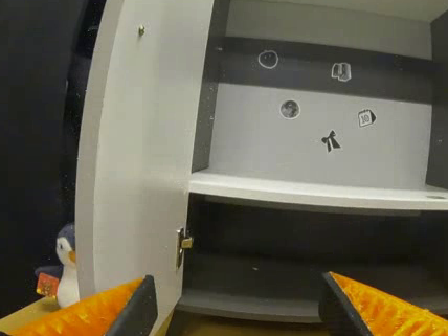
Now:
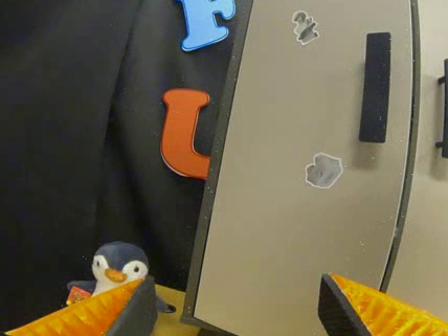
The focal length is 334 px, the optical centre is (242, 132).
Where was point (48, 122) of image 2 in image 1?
[5, 104]
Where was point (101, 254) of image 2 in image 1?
[63, 236]
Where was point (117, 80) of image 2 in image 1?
[74, 54]
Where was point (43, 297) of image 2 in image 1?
[16, 288]
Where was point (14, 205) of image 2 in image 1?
out of view
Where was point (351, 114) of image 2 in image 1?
moved
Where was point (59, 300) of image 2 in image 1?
[30, 289]
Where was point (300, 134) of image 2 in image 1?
moved
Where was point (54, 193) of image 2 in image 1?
[18, 177]
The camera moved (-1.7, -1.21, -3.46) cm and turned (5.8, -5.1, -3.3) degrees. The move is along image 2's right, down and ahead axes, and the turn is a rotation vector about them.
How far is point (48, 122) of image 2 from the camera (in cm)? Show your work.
Match in image 1: (5, 104)
Lens distortion: too large to triangulate
Depth ≈ 78.4 cm
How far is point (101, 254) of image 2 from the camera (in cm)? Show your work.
Match in image 1: (63, 236)
Lens distortion: too large to triangulate
Depth ≈ 52.7 cm
